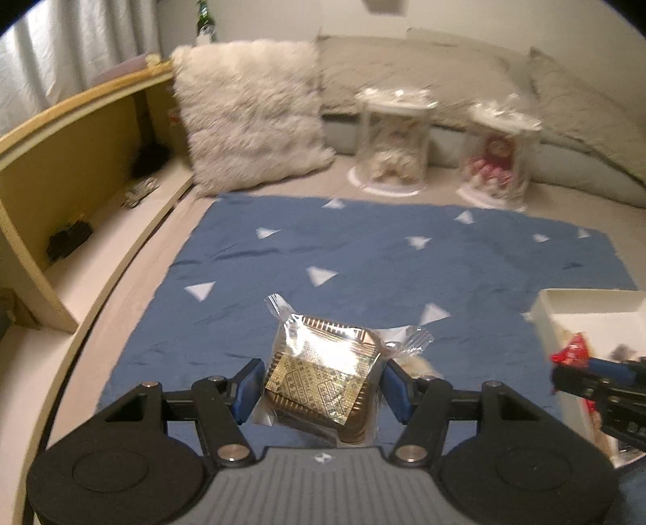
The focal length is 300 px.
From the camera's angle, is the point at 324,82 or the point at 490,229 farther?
the point at 324,82

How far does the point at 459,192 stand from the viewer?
2.197ft

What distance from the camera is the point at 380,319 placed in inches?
15.39

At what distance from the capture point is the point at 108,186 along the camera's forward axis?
0.611m

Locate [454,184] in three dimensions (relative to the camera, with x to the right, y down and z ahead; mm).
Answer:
(344, -290, 701)

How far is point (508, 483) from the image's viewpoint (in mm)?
44

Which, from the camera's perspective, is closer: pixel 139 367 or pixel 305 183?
pixel 139 367

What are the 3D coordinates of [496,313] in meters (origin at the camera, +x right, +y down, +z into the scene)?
(0.252, 0.027, 0.386)

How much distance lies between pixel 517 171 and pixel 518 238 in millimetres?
202

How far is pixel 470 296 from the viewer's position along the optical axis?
0.410 metres

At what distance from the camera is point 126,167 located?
0.673 meters

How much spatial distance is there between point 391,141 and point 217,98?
0.391 meters

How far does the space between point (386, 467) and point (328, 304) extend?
351 millimetres

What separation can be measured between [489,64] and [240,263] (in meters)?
1.050

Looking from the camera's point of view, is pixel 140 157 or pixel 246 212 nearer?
pixel 246 212

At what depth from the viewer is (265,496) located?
0.047m

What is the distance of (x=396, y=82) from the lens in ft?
2.116

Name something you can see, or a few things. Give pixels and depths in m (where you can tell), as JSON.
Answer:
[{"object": "white box", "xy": [586, 307]}, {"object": "red packet", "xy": [573, 351], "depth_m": 0.160}, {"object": "blue mat", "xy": [363, 259], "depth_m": 0.470}]
